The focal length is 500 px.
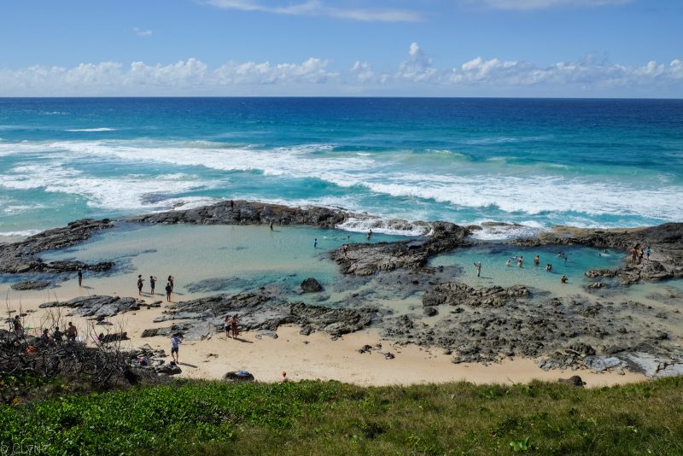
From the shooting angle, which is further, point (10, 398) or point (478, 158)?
point (478, 158)

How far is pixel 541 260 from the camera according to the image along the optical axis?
2828 centimetres

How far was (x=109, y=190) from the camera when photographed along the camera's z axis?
1801 inches

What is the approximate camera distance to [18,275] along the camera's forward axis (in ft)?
88.9

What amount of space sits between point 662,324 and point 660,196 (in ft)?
79.6

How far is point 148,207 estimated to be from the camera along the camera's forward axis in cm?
4041

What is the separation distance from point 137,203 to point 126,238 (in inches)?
366

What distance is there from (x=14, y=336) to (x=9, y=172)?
4414 centimetres

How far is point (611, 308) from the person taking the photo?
22.4m

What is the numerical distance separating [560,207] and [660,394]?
28.0m

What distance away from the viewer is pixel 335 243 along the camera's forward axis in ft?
104

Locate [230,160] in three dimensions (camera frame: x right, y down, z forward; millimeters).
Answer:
(-13347, -8091, 59969)

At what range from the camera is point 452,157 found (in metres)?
59.8

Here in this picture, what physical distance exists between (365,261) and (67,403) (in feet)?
61.0

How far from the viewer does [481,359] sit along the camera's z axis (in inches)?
736

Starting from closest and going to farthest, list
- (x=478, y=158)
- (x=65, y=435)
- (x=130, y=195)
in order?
(x=65, y=435) → (x=130, y=195) → (x=478, y=158)

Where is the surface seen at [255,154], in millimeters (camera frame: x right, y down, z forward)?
(-11087, -9432, 64188)

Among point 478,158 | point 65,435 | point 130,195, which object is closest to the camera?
point 65,435

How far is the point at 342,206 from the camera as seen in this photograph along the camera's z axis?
40000mm

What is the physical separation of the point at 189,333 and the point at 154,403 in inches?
378

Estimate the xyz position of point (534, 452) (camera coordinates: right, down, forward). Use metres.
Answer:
(3.60, 4.19, 9.30)

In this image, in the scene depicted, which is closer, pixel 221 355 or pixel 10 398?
pixel 10 398

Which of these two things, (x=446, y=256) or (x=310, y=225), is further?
(x=310, y=225)
